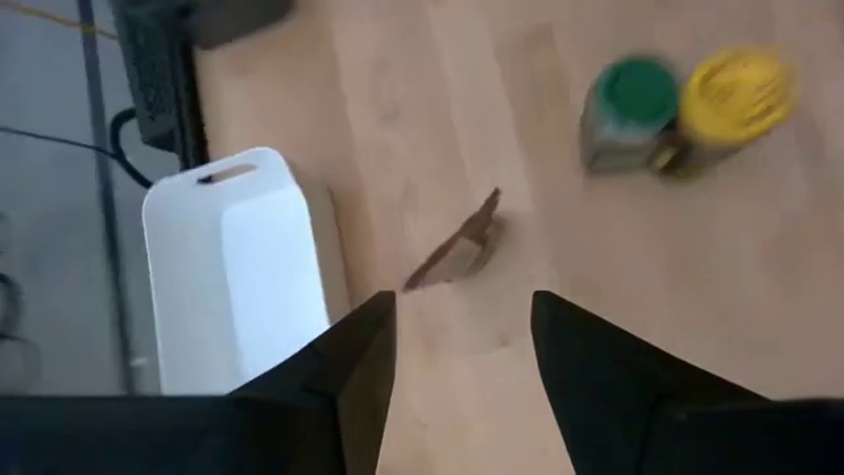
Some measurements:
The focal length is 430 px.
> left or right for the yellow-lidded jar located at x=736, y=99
right
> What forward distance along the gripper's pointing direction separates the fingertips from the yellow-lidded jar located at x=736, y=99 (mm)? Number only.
135
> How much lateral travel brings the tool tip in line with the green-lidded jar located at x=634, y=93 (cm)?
right 10
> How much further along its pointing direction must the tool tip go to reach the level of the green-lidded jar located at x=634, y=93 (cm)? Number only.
15
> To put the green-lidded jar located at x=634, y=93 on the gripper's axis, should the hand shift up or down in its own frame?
up
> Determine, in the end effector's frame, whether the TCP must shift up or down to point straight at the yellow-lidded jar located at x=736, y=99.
up
